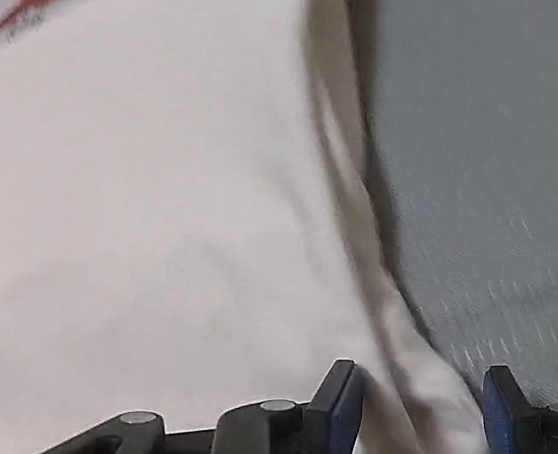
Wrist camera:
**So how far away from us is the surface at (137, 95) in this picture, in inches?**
Roughly 9.8 inches.

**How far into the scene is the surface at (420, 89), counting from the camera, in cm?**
Estimated at 25.3 centimeters.

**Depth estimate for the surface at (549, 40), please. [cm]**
23.7 centimeters from the camera.

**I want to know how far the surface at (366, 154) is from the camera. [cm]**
Maybe 25.1 centimeters.

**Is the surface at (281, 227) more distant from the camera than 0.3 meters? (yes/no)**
No

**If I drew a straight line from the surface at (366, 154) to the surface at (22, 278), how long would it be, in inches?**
Just about 6.0 inches.

